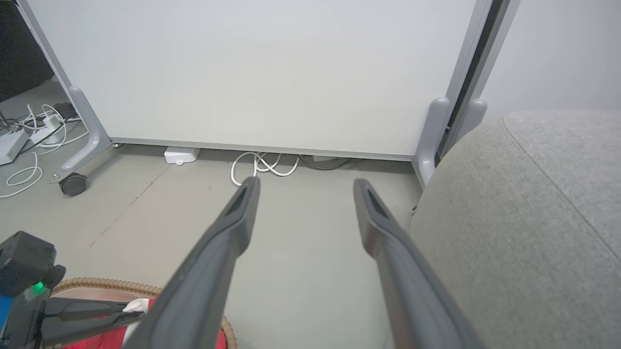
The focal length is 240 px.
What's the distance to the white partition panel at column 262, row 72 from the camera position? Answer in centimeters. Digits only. 53
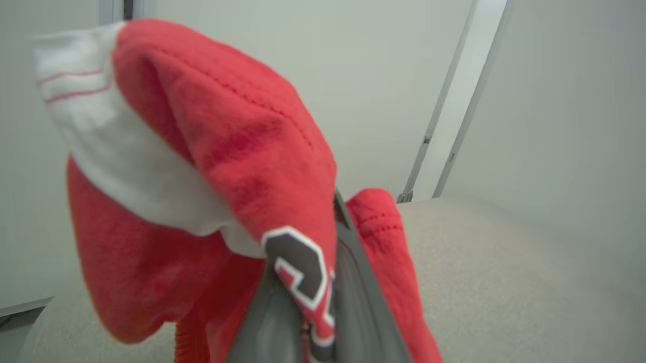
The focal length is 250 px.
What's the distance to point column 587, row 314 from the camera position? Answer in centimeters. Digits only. 34
